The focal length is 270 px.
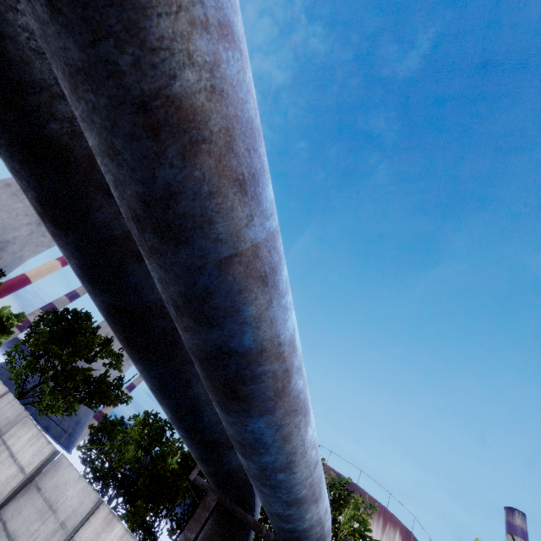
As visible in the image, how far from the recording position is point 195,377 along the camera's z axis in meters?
2.02

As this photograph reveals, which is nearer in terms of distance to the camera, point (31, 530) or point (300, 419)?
point (300, 419)

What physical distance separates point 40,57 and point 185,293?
1099 millimetres

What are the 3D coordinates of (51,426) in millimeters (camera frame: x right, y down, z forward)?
(-62908, 44900, 77875)

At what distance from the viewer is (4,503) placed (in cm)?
836

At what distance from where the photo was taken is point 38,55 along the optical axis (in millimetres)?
1060

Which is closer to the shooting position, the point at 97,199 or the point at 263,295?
the point at 263,295

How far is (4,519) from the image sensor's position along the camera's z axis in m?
8.07

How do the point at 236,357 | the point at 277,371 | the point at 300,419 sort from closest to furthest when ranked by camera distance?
the point at 236,357
the point at 277,371
the point at 300,419

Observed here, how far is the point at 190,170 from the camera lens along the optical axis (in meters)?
0.79

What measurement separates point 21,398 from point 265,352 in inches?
867

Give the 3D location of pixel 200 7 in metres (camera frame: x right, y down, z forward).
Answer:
(-0.17, -0.64, 0.66)

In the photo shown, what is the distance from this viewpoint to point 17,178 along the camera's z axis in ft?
4.12

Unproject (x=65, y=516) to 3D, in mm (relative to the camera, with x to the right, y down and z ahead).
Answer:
(-5950, 7128, 7852)

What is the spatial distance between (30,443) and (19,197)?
89.2m

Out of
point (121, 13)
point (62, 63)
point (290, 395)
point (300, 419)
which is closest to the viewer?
point (121, 13)

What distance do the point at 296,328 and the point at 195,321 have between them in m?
0.56

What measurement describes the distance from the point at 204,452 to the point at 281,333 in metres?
1.90

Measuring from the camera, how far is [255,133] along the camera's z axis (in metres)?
0.90

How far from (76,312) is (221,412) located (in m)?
20.6

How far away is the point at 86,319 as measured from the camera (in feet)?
60.5

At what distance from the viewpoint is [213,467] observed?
256 cm
